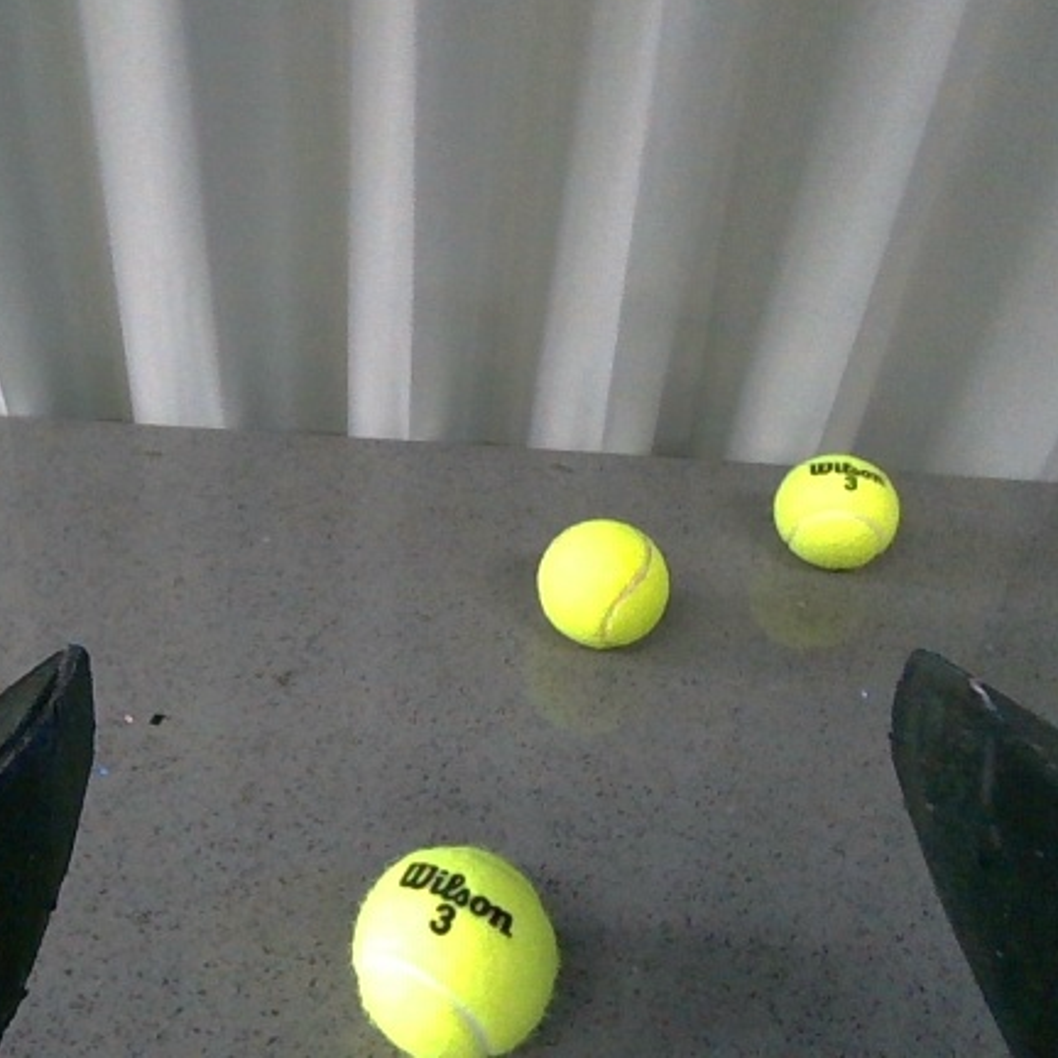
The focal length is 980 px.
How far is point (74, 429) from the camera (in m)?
0.69
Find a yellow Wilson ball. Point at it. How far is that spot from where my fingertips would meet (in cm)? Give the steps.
Where the fingertips would meet: at (481, 690), depth ≈ 10.2 cm
Yellow Wilson ball: at (451, 951), depth ≈ 30.3 cm
Forward = object depth - fingertip depth = 30.3 - 10.2 = 20.1 cm
Right of the fingertips ≈ 0.9 cm
Down from the fingertips ≈ 12.4 cm
Straight-line distance = √(forward² + right² + down²) = √(20.1² + 0.9² + 12.4²) = 23.6 cm
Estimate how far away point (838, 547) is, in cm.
56.2
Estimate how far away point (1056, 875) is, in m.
0.08
